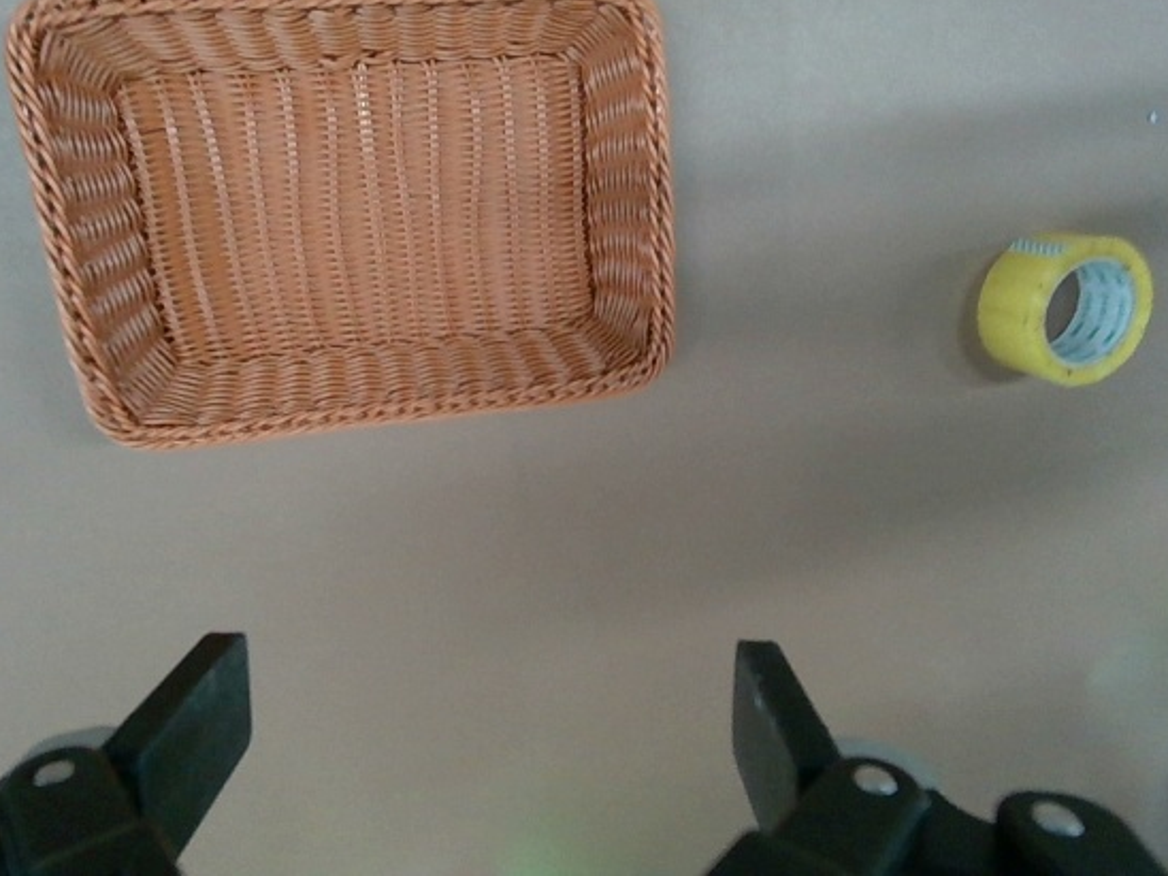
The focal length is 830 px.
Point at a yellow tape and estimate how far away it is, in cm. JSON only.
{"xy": [1105, 331], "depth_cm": 62.4}
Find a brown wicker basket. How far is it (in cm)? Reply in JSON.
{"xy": [337, 199], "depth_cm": 50.7}
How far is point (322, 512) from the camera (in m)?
0.560
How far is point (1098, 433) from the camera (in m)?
0.689
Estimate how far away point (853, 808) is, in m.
0.099
